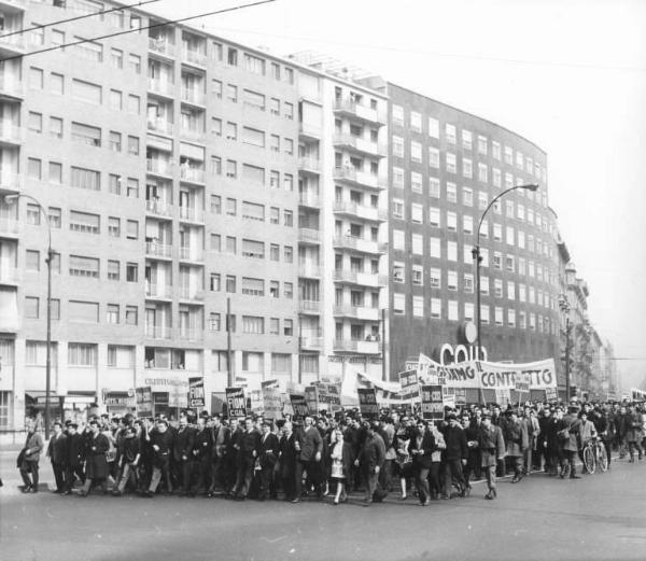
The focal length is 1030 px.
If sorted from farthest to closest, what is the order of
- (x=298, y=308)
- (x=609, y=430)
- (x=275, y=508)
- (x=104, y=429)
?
(x=298, y=308), (x=609, y=430), (x=104, y=429), (x=275, y=508)

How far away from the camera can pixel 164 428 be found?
2245 centimetres

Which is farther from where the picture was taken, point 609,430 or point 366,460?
point 609,430

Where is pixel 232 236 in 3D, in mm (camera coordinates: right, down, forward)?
(-6175, -2996, 69875)

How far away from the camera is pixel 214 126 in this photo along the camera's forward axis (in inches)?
2714

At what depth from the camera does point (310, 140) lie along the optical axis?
76500mm

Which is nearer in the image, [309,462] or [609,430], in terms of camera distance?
[309,462]

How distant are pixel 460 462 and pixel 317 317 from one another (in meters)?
55.4

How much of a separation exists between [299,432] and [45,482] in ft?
25.2

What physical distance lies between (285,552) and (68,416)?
4531 cm

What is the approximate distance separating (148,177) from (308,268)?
51.5ft

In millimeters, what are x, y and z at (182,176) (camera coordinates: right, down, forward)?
(-9109, -6771, 66750)

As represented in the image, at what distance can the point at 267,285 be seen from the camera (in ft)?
236

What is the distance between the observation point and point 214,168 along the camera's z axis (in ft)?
226

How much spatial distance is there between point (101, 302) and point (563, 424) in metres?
41.0

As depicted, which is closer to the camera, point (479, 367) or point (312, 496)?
point (312, 496)

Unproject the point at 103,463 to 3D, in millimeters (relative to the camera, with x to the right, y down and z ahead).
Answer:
(-4782, 3994, 22469)

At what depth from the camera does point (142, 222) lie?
63938mm

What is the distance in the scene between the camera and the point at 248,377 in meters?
69.6

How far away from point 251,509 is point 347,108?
61.8m

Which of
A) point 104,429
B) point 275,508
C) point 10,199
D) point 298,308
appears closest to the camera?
point 275,508

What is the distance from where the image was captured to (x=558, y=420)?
84.0 ft

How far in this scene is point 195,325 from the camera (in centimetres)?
6731
